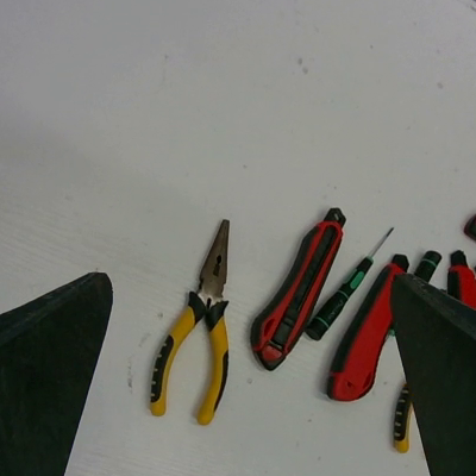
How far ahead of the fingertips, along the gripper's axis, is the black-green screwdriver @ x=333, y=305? 5.1 in
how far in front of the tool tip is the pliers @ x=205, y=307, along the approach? 4.2 in
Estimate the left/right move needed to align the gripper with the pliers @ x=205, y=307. left 1.7 in
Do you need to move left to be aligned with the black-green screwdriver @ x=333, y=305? no
